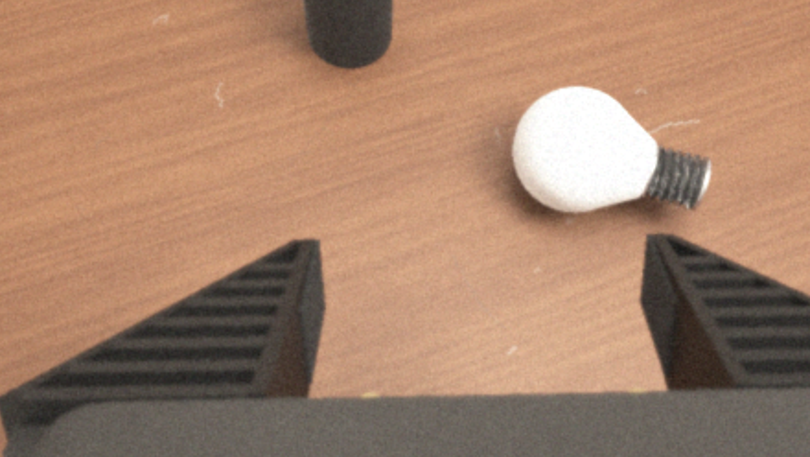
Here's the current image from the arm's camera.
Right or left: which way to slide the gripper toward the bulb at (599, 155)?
Right.
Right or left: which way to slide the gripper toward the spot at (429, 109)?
Left.
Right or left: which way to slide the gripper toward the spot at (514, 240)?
Right.
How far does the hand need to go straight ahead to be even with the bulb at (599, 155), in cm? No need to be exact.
8cm.
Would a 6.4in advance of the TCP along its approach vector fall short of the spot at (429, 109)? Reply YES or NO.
NO.
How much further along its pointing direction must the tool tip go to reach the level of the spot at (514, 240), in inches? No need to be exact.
4in.
